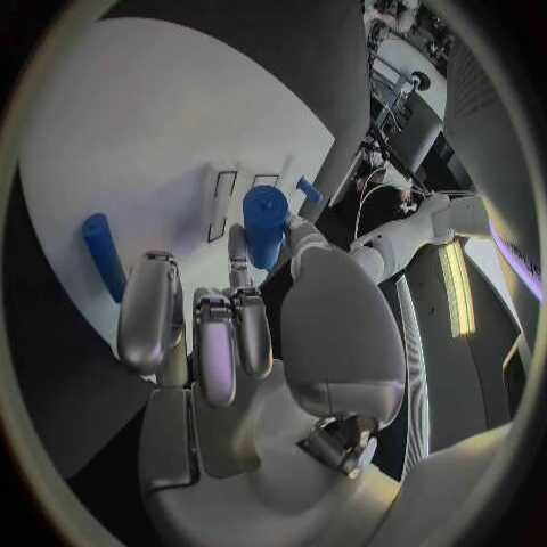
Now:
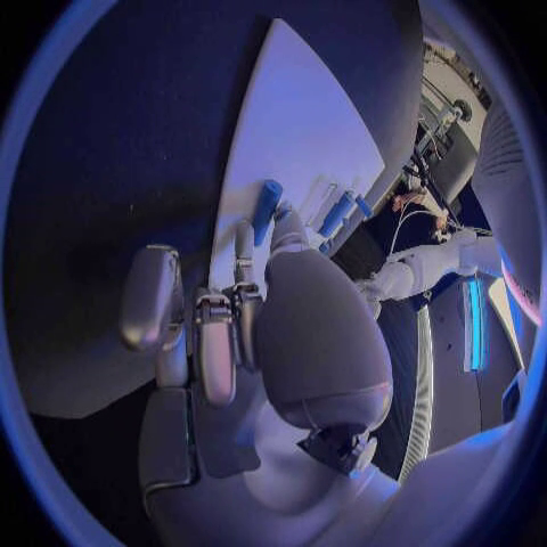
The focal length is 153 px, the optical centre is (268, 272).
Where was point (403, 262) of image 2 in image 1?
[370, 246]
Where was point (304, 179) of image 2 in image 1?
[175, 180]
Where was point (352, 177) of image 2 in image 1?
[283, 156]
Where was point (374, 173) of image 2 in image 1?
[320, 150]
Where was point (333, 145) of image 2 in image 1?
[211, 112]
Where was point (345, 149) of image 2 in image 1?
[245, 115]
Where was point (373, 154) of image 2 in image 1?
[308, 121]
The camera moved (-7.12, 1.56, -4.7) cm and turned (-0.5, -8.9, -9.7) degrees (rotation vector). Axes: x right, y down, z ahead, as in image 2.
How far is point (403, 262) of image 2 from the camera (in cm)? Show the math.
Match in image 1: (370, 246)
Lens distortion: too large to triangulate
Depth ≈ 33.2 cm
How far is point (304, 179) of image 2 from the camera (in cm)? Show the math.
Match in image 1: (175, 180)
Lens distortion: too large to triangulate
Depth ≈ 13.3 cm
